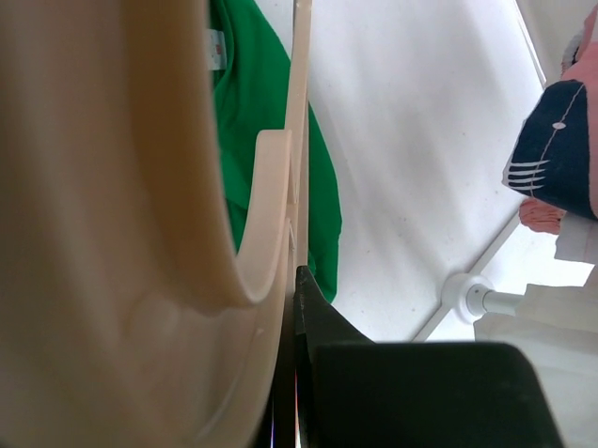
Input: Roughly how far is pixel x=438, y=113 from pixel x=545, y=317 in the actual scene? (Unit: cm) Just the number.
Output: 36.1
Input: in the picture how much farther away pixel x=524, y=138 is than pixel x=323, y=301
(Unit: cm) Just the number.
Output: 2.8
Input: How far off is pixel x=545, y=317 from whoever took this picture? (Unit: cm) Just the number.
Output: 13.8
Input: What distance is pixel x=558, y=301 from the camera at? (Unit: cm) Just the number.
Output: 14.1
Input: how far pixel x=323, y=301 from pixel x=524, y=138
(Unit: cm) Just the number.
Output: 9.5
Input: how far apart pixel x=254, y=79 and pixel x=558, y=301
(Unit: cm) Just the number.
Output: 27.6
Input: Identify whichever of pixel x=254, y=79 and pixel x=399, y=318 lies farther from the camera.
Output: pixel x=399, y=318
